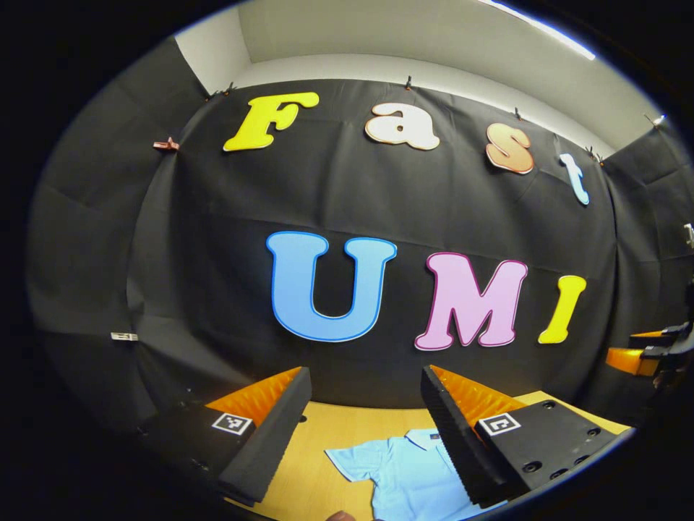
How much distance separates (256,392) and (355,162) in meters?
0.623

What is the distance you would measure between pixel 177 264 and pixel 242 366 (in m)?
0.405

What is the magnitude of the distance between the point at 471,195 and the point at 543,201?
1.016ft

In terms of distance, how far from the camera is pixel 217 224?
58.1cm

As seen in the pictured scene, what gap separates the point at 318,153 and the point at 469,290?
1.980 ft

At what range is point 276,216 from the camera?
58.0cm

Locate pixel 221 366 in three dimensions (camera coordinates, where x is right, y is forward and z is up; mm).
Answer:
(-413, 596, -374)

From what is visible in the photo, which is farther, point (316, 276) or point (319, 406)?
point (319, 406)

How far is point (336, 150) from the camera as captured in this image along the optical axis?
592 millimetres

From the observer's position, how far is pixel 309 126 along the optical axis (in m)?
0.603

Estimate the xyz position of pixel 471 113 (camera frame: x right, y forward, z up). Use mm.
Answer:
(435, 606, 626)

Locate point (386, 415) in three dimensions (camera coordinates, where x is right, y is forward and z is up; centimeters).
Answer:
(11.5, 62.0, -59.6)

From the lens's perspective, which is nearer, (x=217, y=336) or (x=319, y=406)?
(x=217, y=336)

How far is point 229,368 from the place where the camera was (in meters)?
0.606

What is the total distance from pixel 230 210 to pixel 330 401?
747mm

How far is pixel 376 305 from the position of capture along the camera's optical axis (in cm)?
57.6

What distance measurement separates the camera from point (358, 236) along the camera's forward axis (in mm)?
579

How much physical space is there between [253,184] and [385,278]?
1.513 ft

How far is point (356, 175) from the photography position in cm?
58.5

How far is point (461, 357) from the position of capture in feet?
1.915
